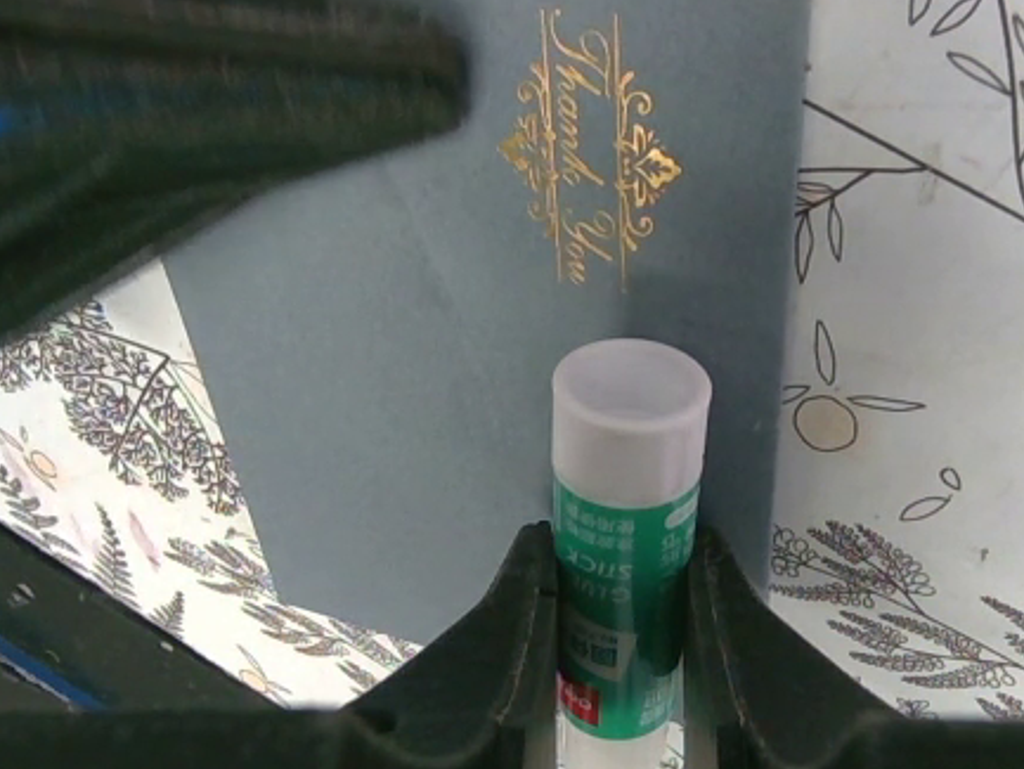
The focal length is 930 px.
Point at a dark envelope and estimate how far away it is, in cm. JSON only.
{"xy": [386, 311], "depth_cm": 14.7}
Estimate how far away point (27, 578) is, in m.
0.258
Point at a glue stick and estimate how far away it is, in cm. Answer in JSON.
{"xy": [627, 398], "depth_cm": 11.0}
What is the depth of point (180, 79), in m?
0.093
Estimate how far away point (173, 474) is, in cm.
19.8
